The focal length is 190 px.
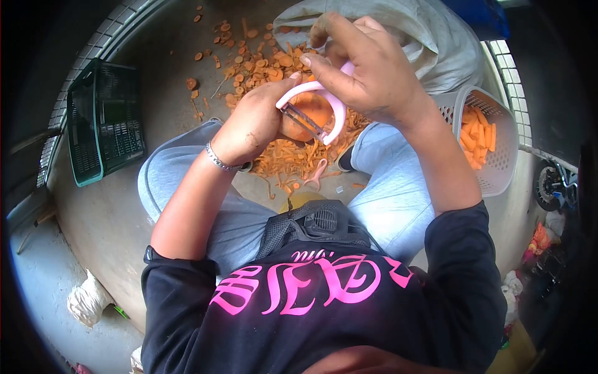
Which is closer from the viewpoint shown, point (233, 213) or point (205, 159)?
point (205, 159)

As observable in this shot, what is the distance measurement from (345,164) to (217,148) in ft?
1.95

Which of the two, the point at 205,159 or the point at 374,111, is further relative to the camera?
the point at 205,159

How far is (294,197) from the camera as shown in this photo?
78.6 centimetres

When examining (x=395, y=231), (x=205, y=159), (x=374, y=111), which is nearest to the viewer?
(x=374, y=111)

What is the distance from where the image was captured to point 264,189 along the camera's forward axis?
76.9 cm

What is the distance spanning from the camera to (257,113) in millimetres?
157

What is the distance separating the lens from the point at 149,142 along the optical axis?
0.65 m

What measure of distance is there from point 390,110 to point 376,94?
0.89 inches

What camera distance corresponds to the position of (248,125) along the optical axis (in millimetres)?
159

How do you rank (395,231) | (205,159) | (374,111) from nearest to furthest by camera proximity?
(374,111), (205,159), (395,231)

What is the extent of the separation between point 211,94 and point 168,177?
522mm

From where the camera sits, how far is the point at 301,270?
21.6cm

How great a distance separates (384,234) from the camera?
34.2 cm

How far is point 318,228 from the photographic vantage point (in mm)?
310

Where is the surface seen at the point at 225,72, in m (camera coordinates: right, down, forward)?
(-0.285, -0.442, 0.599)

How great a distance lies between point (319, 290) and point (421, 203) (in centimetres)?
24.9

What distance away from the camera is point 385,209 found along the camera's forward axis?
34.3 centimetres

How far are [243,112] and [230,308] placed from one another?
0.651 ft

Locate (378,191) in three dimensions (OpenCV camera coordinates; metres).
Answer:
(0.161, 0.009, 0.372)

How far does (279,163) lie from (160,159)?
482 mm

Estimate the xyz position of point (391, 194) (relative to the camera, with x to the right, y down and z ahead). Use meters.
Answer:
(0.178, 0.013, 0.343)
